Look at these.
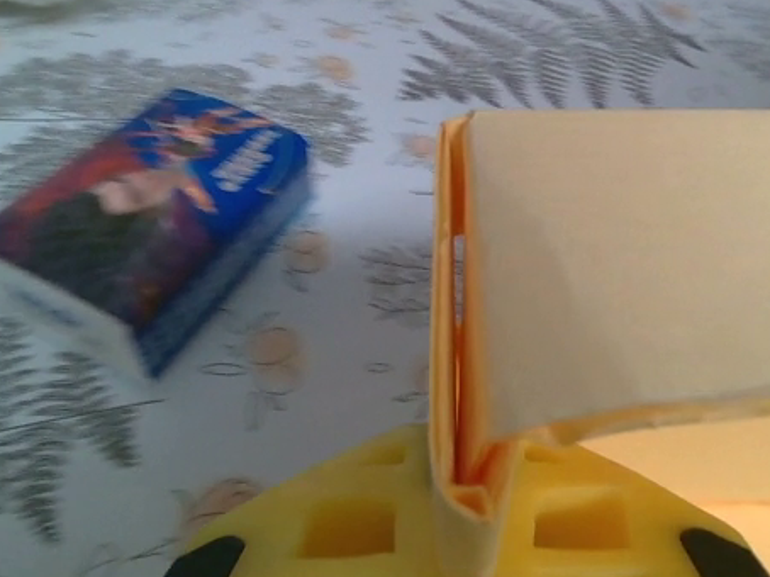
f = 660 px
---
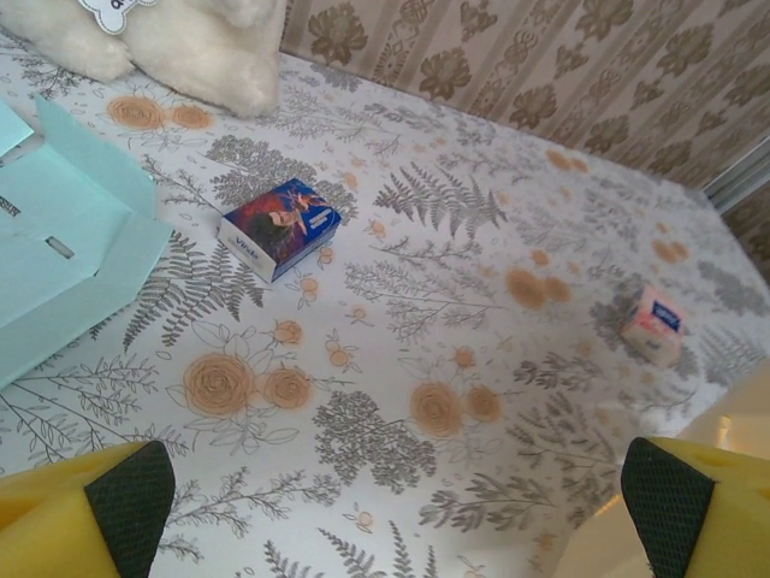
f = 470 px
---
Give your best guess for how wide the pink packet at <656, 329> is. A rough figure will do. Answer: Just about 2 in.
